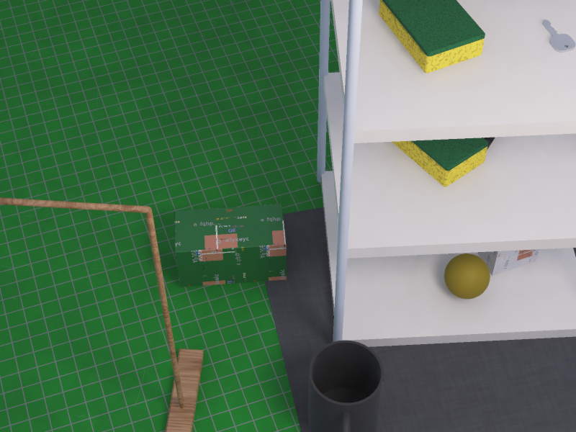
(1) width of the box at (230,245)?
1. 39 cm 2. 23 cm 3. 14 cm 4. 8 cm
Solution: 3
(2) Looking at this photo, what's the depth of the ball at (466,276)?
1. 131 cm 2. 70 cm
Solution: 1
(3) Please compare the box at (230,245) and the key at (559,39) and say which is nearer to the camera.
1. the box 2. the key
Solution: 2
